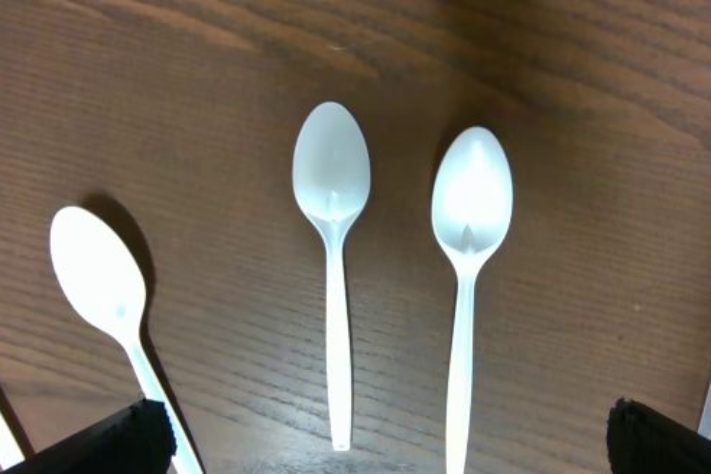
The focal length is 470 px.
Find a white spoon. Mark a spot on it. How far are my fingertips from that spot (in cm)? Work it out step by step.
Where the fingertips would meet: pixel (378, 427), depth ≈ 9.5 cm
White spoon: pixel (330, 153), depth ≈ 22.3 cm
Ahead = object depth − fingertip depth = 22.3 − 9.5 = 12.8 cm
Right of the fingertips ≈ -2.4 cm
Down from the fingertips ≈ -8.5 cm
Distance = √(ahead² + right² + down²) = √(12.8² + (-2.4)² + (-8.5)²) = 15.6 cm
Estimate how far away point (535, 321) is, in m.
0.232
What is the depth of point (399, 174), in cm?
23.0
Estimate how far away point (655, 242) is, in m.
0.230
